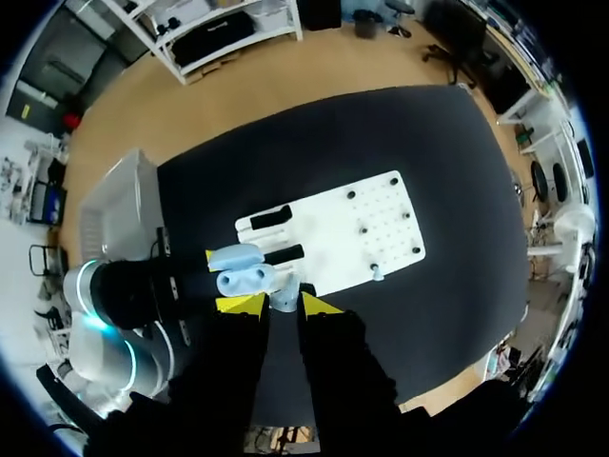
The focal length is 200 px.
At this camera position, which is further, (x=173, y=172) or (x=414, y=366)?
(x=173, y=172)

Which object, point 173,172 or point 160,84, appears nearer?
point 173,172

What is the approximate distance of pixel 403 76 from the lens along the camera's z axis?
1.07 m

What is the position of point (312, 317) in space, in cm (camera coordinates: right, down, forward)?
(1.0, 4.5, 8.7)

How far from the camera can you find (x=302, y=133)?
34.4cm

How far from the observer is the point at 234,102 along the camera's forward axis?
1250 mm

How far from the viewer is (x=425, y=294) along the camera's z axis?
281 mm

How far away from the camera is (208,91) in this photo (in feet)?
4.30

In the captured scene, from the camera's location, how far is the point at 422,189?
0.986 feet

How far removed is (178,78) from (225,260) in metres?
2.03

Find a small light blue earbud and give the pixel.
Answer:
(284, 296)

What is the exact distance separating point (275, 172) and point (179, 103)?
67.06 inches

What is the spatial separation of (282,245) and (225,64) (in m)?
1.87

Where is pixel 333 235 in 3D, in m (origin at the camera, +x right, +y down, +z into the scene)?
(0.065, 0.021, 0.311)

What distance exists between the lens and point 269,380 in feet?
0.99

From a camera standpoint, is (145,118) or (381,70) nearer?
(381,70)

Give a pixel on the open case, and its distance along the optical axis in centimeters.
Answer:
[245, 276], 15.6 centimeters

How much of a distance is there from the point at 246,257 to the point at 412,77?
5.818 ft

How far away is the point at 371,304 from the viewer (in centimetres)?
29.5
